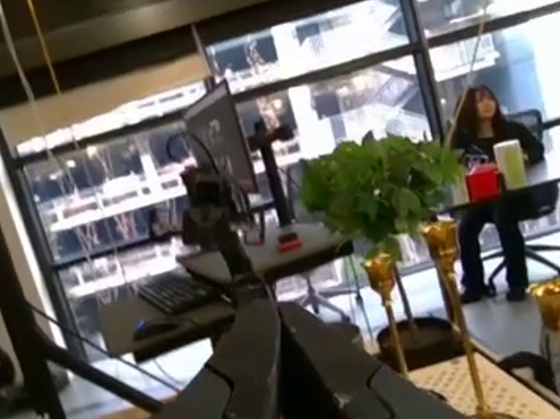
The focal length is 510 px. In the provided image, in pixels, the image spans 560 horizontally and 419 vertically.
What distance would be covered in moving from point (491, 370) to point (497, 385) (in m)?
0.030

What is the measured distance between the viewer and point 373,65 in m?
4.003

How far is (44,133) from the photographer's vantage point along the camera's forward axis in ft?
12.634

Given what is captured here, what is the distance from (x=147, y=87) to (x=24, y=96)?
0.954 m

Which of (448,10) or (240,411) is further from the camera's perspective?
(448,10)

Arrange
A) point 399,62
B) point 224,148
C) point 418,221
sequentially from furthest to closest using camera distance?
1. point 399,62
2. point 224,148
3. point 418,221

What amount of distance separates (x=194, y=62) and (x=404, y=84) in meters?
1.608

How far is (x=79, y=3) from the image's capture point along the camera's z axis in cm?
368.8

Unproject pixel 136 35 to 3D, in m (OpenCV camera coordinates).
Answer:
(-1.053, -1.271, 3.704)

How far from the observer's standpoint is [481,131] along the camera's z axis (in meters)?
3.152

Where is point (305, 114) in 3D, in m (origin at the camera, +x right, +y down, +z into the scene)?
(0.183, -0.727, 3.986)

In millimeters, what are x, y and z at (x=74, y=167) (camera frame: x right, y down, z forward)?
(-1609, -328, 3895)

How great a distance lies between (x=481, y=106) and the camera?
10.530ft

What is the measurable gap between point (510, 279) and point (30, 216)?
3.506m

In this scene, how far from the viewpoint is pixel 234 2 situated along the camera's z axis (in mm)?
3753

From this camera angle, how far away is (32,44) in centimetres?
366.3

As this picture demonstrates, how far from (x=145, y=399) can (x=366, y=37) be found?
11.894 feet

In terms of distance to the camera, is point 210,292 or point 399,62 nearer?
point 210,292

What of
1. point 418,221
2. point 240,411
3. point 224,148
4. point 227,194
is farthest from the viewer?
point 224,148

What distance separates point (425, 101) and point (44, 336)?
3.711 meters

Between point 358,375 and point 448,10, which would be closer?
point 358,375

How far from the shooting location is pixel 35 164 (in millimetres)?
3867

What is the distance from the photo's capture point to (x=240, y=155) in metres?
1.478
